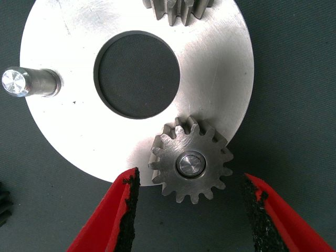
Looking at this photo, would you say the surface at x=72, y=160 is nearer to the camera than the pin at x=190, y=164? True or false?
false
Say whether the round silver carrier disc at x=220, y=69 is located less than 0.05 metres from the camera that shot this. True or false?
false
How far away from the viewer does the surface at x=224, y=135 sit in m?
The surface at x=224, y=135 lies at roughly 0.124 metres from the camera.
How far off is the surface at x=156, y=128 from whoever took this picture in m?
From the lens, the surface at x=156, y=128 is about 0.123 metres away.
